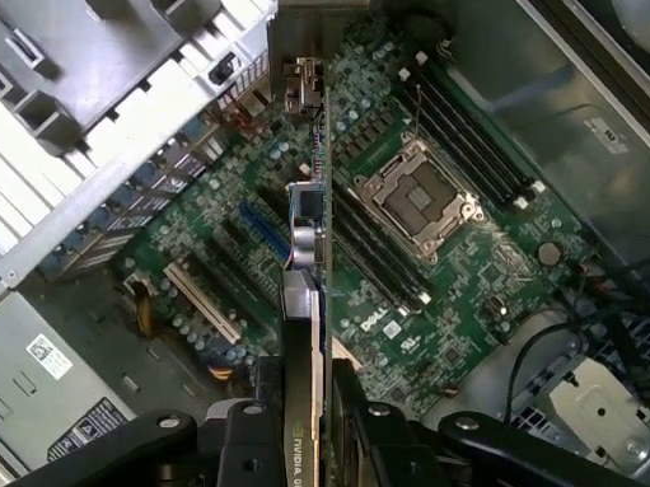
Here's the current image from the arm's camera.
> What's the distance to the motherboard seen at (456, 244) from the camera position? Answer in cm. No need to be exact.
Roughly 43 cm.
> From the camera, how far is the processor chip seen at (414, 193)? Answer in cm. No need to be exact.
Roughly 43 cm.
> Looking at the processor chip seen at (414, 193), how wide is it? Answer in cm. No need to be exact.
Roughly 8 cm.
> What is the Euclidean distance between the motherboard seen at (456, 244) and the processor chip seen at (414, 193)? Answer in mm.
Roughly 57 mm.
